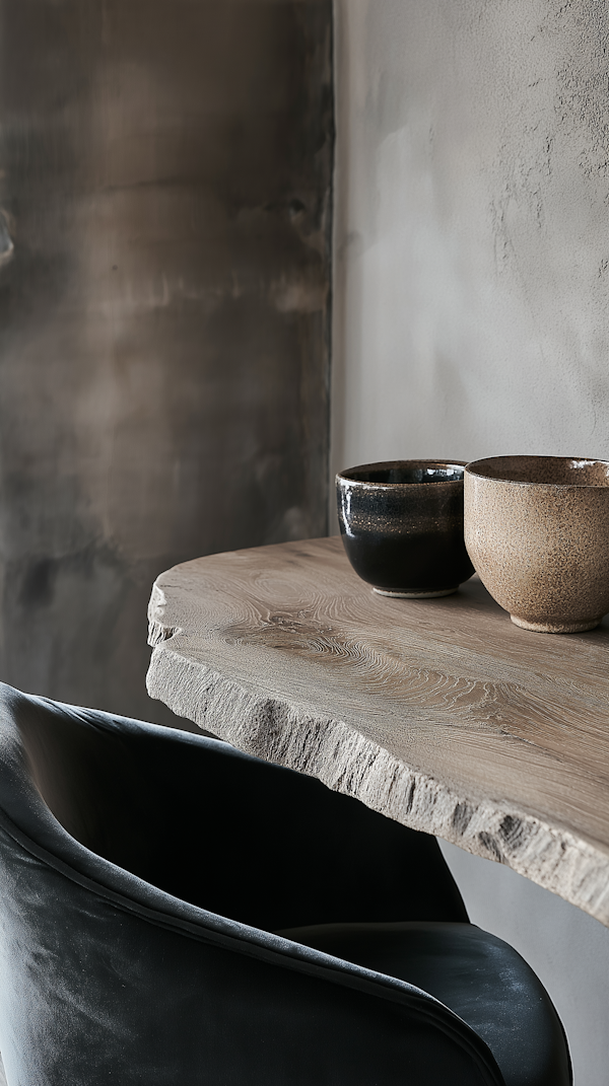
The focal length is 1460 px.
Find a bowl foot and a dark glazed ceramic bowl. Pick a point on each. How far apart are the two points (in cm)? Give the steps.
Bowl foot: pixel (556, 626), depth ≈ 113.6 cm
Dark glazed ceramic bowl: pixel (405, 525), depth ≈ 119.5 cm
Gap in the image plane ≈ 13.8 cm
Depth gap = 119.5 − 113.6 = 5.9 cm
Straight-line distance = √(gap in the image plane² + depth gap²) = √(13.8² + 5.9²) = 15.0 cm
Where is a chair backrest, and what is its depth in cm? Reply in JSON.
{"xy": [229, 826], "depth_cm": 120.2}
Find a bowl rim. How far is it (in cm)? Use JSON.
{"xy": [401, 463], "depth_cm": 130.5}
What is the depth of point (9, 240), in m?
1.637
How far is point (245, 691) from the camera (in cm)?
103.3
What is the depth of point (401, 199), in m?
1.663
